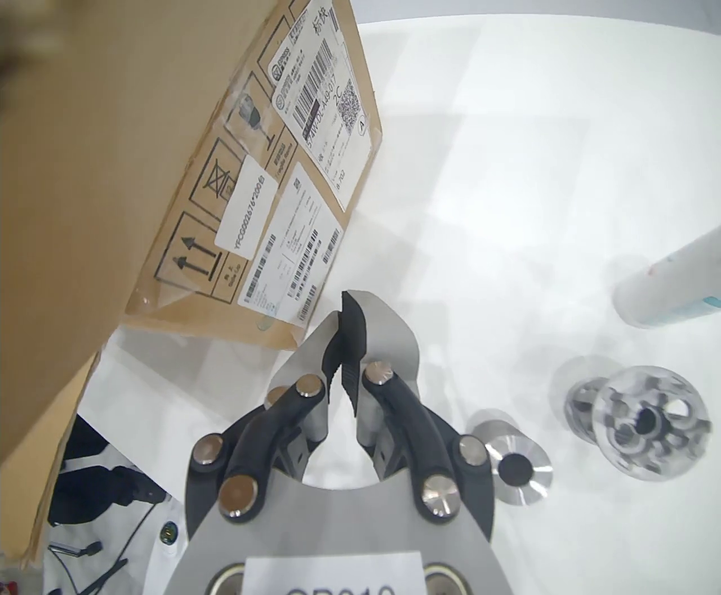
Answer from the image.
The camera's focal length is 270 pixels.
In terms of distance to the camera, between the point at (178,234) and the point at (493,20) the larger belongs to the point at (493,20).
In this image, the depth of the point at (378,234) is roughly 0.251 metres.
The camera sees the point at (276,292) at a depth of 0.189 metres.
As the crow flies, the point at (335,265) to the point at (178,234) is 0.156 metres.
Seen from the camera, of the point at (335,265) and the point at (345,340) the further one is the point at (335,265).
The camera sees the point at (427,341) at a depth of 0.218 metres.
